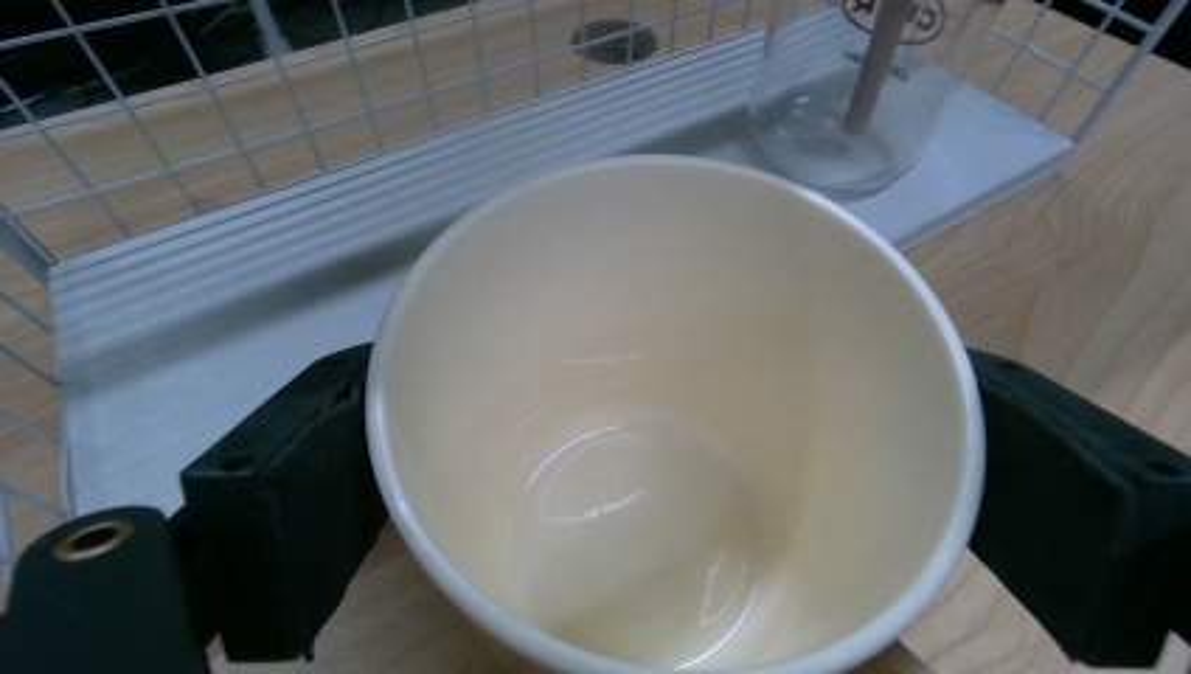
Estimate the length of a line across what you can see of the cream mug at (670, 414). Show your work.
Real size ≈ 7.8 cm
Edge pixels: (369, 418), (978, 411)
Size in pixels = sqrt((978 - 369)^2 + (418 - 411)^2) = 609 px
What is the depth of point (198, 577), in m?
0.063
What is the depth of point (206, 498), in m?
0.062
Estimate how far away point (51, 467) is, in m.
0.189
